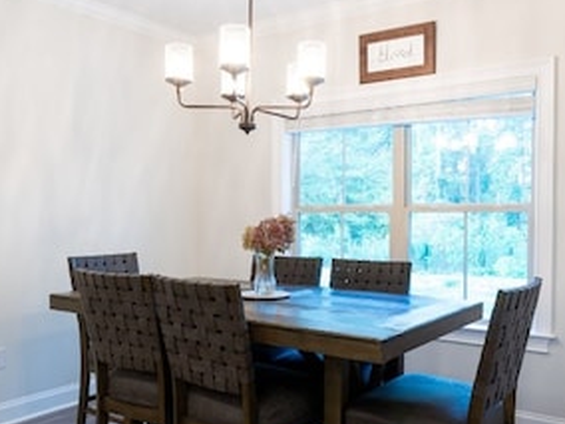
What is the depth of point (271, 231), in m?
2.656
